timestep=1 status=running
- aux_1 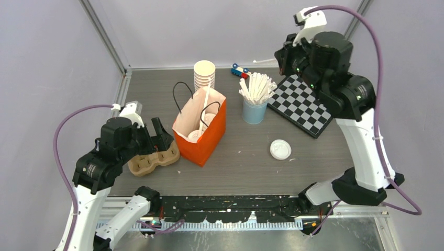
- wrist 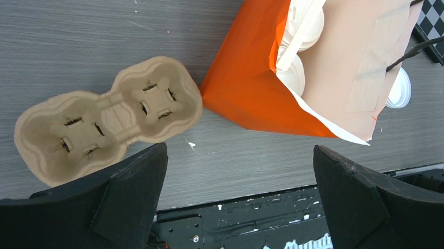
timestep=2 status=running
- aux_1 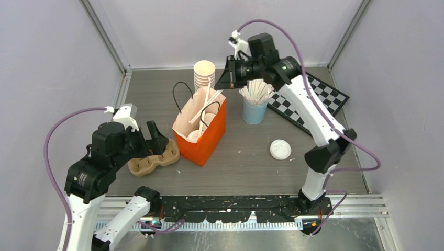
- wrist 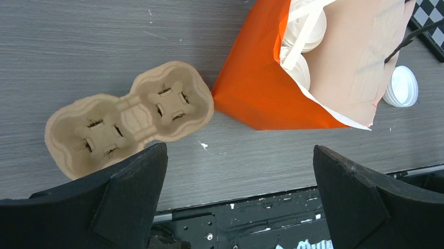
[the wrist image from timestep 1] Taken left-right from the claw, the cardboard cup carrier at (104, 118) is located 0.17 metres to the left.
